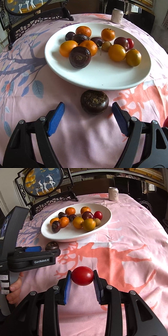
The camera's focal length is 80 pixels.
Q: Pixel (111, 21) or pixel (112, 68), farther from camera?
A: pixel (111, 21)
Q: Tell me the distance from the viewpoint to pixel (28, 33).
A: 0.287 m
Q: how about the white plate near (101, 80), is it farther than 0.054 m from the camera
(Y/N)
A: Y
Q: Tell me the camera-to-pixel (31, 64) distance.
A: 0.169 m
